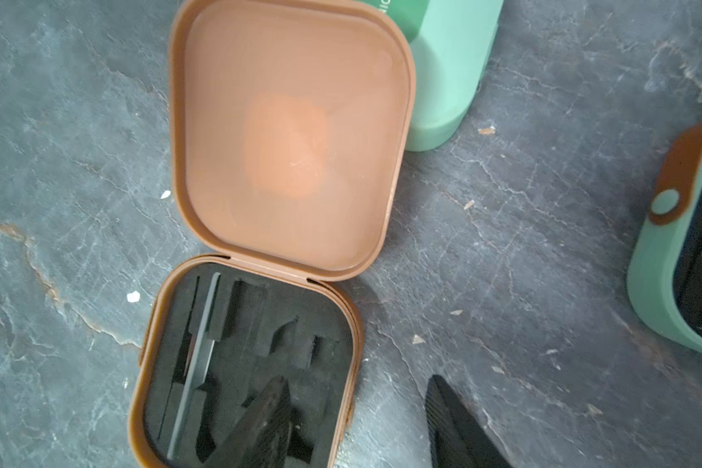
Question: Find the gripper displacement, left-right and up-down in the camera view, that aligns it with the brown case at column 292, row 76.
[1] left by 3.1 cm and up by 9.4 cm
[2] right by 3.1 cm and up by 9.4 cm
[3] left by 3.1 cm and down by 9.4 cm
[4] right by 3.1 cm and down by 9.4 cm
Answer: 1

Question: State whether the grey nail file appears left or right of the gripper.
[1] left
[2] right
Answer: 1

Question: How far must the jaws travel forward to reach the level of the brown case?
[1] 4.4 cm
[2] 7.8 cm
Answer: 2

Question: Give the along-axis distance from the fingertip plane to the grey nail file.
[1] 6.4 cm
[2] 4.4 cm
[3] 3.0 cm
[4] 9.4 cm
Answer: 2

